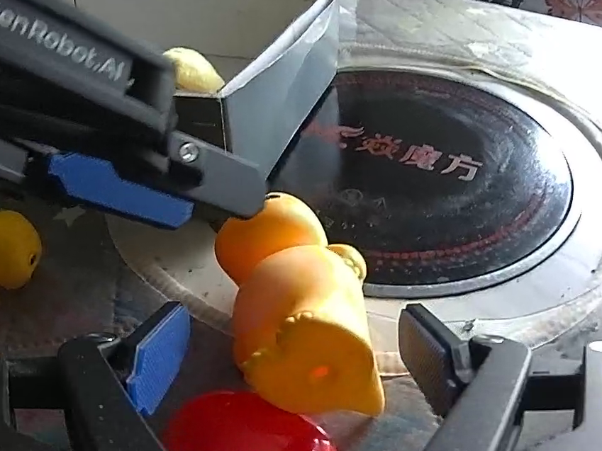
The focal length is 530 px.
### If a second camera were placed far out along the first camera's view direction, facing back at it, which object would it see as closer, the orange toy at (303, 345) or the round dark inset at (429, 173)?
The round dark inset.

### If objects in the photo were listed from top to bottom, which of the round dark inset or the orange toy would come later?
The orange toy.

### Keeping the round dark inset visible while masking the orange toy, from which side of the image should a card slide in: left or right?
Left.

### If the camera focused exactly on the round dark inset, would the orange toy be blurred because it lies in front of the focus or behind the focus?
In front of the focus.

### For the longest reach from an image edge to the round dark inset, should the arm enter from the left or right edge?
Left.

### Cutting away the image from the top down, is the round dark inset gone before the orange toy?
Yes.

